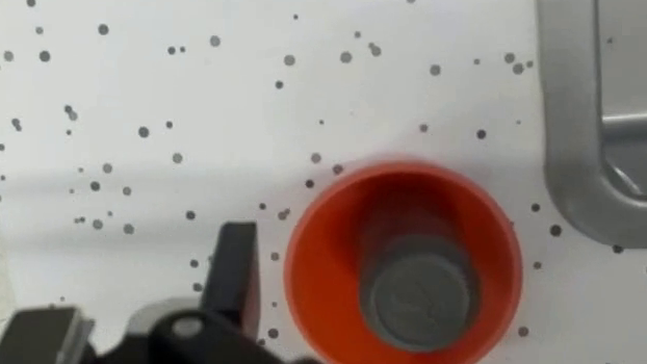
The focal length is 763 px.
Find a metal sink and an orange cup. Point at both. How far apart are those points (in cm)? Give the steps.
Metal sink: pixel (568, 99), depth ~ 21.3 cm
Orange cup: pixel (320, 295), depth ~ 19.2 cm
Difference in the image plane ~ 8.6 cm
Depth difference = 21.3 - 19.2 = 2.1 cm
Straight-line distance = sqrt(difference in the image plane**2 + depth difference**2) = sqrt(8.6**2 + 2.1**2) = 8.9 cm
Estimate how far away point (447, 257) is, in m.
0.170
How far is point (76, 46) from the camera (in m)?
0.220
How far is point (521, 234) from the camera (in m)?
0.227
